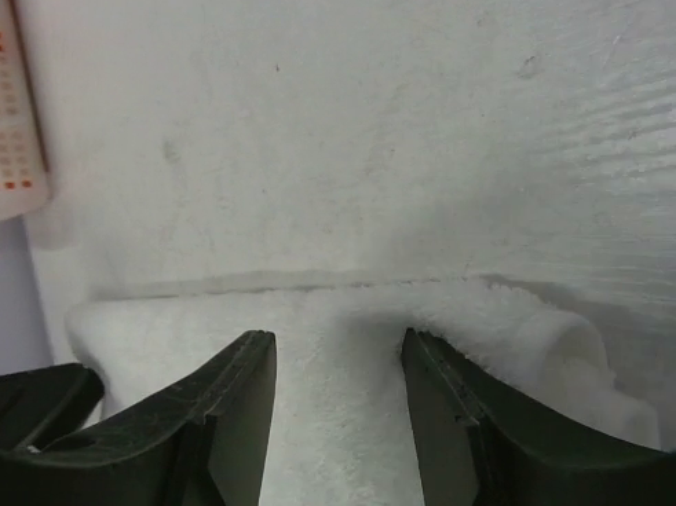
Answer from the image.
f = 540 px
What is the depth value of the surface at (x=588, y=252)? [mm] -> 115 mm
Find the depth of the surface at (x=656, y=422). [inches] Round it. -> 4 in
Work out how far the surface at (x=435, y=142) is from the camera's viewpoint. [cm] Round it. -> 14 cm
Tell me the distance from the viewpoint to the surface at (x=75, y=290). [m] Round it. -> 0.50 m
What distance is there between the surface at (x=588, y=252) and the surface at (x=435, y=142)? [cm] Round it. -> 5 cm
